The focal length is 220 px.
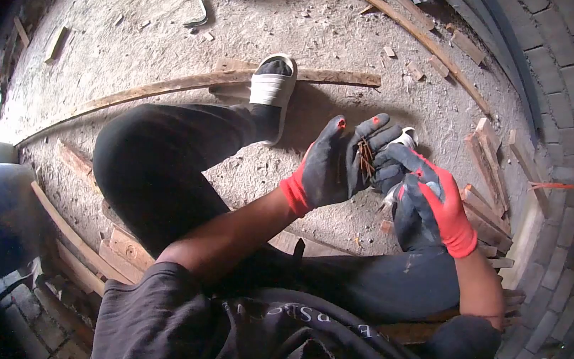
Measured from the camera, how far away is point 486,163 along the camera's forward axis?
70.8 cm

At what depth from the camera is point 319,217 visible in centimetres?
73.0

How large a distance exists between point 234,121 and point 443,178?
0.393 metres

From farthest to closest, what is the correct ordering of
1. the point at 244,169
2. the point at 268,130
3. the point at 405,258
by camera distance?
the point at 244,169
the point at 268,130
the point at 405,258

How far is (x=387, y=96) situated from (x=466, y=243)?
2.135 ft

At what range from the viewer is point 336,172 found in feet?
1.032

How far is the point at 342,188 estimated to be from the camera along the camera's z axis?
0.322m

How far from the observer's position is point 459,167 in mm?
777

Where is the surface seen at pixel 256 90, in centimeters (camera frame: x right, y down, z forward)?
(-8.9, -24.7, 57.1)

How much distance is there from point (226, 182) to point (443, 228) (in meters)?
0.619

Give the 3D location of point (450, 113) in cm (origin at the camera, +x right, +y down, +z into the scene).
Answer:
(72.6, -29.6, 74.4)

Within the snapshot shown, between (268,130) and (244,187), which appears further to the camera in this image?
(244,187)

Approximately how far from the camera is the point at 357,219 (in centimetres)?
74.1

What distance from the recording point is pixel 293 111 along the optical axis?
68.3 centimetres

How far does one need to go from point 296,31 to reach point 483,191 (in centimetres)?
117.0

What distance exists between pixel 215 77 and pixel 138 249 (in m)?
0.568

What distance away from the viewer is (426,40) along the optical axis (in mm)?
649

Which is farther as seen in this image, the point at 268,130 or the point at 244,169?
the point at 244,169

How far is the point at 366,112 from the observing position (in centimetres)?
71.7

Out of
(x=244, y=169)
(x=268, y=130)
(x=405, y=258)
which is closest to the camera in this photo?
(x=405, y=258)

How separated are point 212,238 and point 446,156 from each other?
3.096 ft

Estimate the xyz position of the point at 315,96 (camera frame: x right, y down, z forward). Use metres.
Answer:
(0.091, -0.276, 0.686)

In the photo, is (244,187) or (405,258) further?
(244,187)
